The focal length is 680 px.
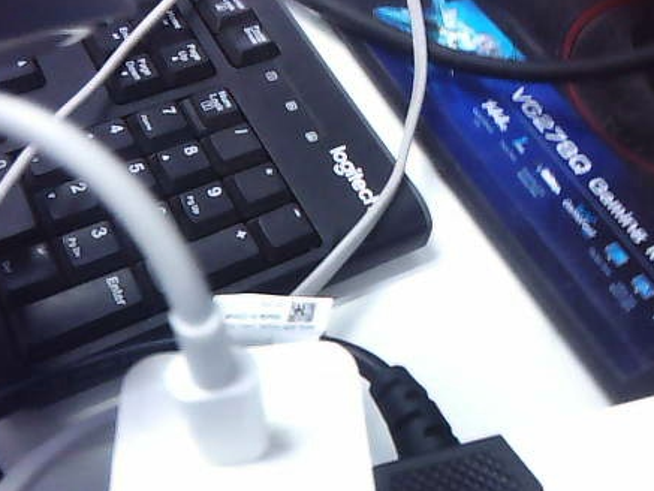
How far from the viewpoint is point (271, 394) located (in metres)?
0.097

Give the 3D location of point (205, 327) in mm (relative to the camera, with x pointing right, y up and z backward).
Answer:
(-14, -10, -81)

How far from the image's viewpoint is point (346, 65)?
0.969 feet

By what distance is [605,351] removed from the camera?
217mm

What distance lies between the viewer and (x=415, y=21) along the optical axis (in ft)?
0.938

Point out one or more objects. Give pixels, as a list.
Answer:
- white cable (126,193)

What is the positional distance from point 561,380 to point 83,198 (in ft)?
0.537

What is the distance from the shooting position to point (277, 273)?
216 mm

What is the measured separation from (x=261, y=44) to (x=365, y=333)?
117mm

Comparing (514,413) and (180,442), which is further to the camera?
(514,413)

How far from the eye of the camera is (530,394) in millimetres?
214

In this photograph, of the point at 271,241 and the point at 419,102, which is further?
the point at 419,102

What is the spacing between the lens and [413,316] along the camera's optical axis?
22.8 cm

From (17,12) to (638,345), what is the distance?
0.674 ft

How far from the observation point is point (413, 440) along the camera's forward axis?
0.467 ft

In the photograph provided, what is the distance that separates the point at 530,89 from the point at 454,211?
0.068 m

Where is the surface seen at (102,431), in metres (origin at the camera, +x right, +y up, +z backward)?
(-0.062, -0.052, -0.187)

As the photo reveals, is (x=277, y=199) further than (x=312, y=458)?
Yes
